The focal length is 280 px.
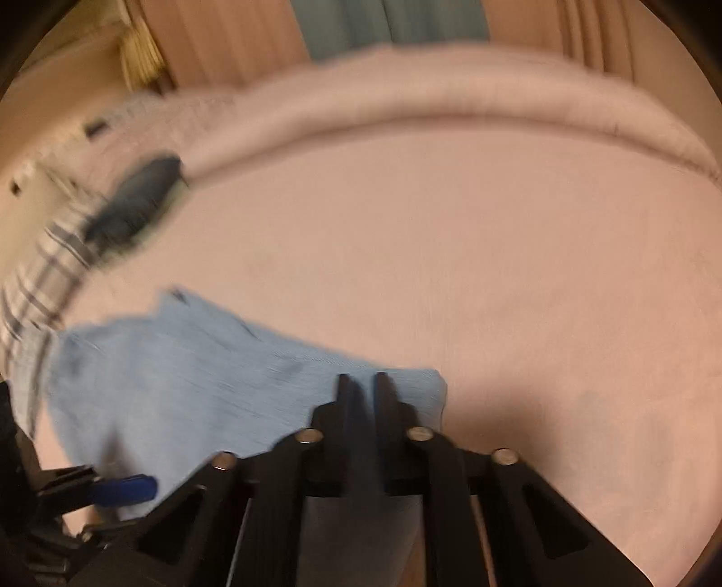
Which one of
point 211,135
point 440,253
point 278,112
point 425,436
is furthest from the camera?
point 211,135

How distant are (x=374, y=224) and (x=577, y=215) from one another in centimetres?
19.0

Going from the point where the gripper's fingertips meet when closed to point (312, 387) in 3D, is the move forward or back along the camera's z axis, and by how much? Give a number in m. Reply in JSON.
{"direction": "forward", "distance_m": 0.023}

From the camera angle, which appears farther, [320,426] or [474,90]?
[474,90]

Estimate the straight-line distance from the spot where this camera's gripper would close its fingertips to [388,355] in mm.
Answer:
34

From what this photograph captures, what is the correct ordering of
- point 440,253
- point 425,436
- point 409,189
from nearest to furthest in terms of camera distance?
point 425,436 < point 440,253 < point 409,189

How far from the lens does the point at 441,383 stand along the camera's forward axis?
0.139 m

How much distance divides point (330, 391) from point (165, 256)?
346 millimetres

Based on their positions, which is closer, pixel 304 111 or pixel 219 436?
pixel 219 436

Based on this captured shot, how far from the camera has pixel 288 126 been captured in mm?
377

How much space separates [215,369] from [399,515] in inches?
5.76

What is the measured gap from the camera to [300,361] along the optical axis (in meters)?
0.164

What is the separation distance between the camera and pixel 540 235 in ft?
0.598

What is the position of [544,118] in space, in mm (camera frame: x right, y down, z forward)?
(266, -275, 265)

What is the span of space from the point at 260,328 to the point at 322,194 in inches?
7.04

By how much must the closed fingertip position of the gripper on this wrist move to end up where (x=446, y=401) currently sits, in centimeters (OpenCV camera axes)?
(4.3, 1.1, 0.5)

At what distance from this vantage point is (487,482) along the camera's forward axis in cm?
6.2

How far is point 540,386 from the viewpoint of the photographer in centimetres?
12.1

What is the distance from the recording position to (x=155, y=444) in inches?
5.56

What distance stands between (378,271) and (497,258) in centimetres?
8.8

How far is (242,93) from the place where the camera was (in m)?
0.786

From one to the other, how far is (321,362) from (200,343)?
0.101 meters

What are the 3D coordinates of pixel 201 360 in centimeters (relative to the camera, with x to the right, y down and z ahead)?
(-11.5, 3.7, 17.6)

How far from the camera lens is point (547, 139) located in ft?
0.893

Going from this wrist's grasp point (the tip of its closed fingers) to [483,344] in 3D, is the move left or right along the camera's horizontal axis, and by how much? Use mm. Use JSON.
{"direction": "right", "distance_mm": 68}

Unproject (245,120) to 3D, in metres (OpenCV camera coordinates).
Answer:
(-0.233, -0.381, 0.436)

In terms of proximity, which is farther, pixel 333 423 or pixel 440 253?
pixel 440 253
